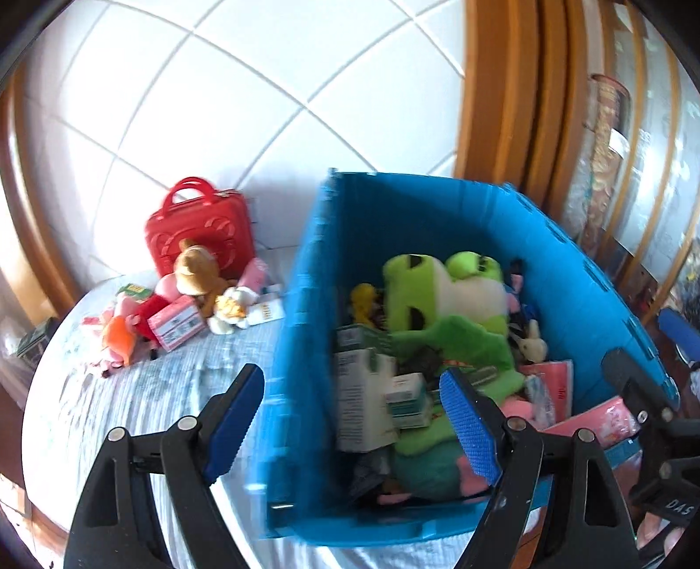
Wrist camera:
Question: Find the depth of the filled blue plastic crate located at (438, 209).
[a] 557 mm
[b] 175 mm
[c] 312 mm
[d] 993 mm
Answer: a

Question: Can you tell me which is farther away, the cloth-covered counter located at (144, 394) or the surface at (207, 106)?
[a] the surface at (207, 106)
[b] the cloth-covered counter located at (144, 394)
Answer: a

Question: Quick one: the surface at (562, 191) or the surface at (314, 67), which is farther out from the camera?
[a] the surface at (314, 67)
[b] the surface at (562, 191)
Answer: b

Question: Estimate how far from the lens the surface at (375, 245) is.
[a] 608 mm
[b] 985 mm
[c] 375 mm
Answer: a

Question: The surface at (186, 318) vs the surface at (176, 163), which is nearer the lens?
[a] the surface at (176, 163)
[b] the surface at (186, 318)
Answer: b

